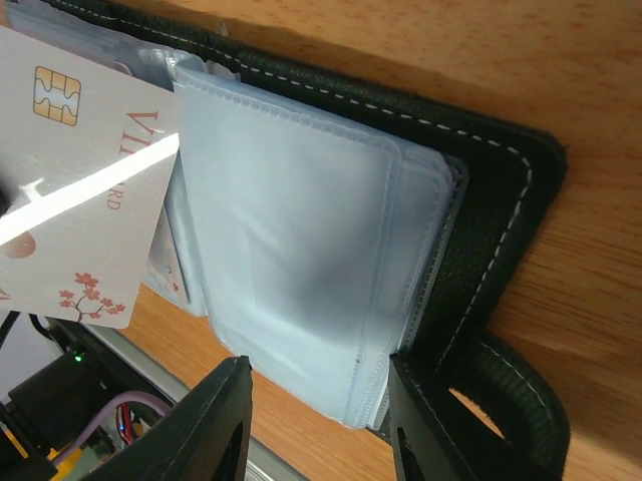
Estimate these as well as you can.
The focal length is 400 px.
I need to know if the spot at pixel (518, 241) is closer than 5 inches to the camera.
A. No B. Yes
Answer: B
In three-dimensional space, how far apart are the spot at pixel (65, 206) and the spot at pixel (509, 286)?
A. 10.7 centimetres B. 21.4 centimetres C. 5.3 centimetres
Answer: A
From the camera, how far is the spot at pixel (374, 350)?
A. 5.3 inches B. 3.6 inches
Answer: B
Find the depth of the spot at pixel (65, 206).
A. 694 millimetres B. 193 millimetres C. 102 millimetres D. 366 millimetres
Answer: C
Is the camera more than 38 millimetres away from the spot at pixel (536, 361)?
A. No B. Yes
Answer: B
